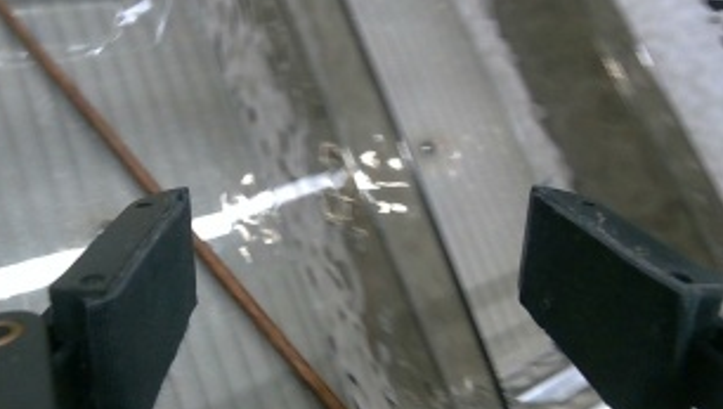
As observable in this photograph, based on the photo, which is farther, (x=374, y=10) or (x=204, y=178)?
(x=374, y=10)

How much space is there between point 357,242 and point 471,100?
175 millimetres

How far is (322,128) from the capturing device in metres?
0.190

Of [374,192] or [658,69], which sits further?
[658,69]

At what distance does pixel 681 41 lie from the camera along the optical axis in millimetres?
413

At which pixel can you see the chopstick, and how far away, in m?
(126,157), 0.216 m

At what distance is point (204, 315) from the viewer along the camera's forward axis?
0.214m

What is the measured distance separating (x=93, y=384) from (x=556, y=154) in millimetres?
303

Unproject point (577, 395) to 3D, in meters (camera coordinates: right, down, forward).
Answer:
(0.083, 0.073, 0.207)

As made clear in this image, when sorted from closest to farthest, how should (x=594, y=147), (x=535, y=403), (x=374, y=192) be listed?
(x=374, y=192) < (x=535, y=403) < (x=594, y=147)

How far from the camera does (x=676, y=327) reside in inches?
2.80

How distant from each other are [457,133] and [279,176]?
131mm

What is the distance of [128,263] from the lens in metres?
0.071

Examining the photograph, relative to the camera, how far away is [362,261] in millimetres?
191

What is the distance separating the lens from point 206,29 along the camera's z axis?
0.836 ft

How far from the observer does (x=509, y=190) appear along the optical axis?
320 mm

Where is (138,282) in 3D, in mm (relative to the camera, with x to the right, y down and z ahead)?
(-32, 11, 71)

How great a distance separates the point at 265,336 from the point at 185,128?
0.103m
